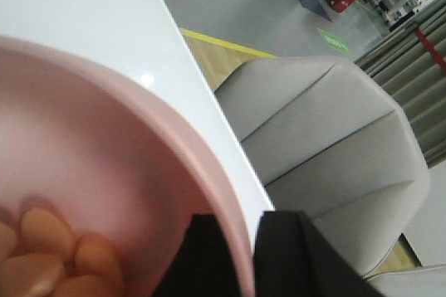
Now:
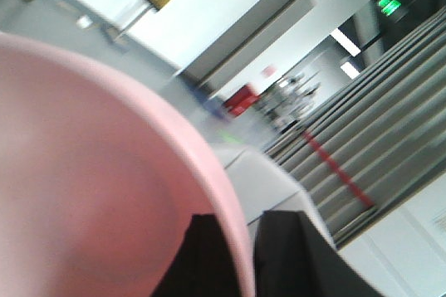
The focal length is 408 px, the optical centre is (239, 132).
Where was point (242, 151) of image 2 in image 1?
[332, 65]
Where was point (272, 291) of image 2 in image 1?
on the gripper
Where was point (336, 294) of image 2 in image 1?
on the gripper
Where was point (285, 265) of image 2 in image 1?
on the gripper
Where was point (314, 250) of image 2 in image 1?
on the gripper
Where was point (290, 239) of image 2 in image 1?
on the gripper
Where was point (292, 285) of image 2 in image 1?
on the gripper
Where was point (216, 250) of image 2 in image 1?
on the gripper
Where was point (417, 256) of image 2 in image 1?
out of view
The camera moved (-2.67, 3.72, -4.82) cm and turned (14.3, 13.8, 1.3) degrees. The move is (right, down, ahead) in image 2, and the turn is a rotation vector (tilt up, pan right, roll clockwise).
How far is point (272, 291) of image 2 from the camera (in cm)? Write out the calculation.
Match in image 1: it moves with the camera, so can't triangulate
Depth by eye ~ 8.9 cm
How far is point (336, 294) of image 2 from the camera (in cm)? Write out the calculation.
Match in image 1: it moves with the camera, so can't triangulate
Depth by eye ~ 7.9 cm
